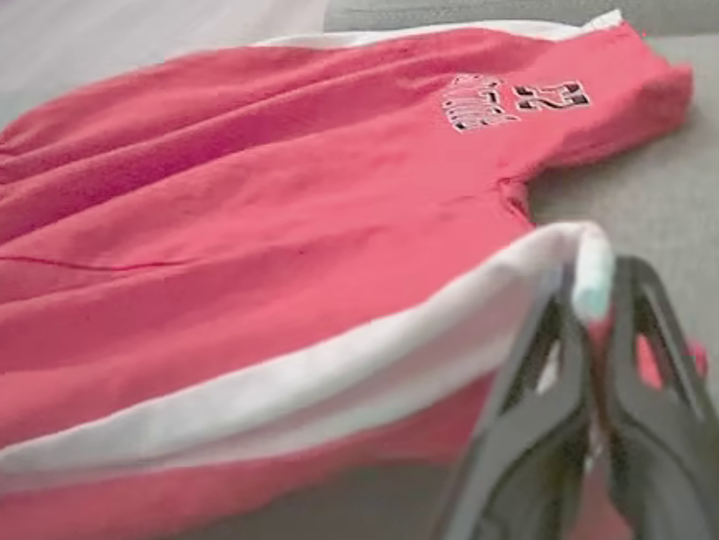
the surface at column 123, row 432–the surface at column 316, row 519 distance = 5.8 cm.
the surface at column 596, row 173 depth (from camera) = 29.7 cm.
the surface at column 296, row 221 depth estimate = 28.3 cm.
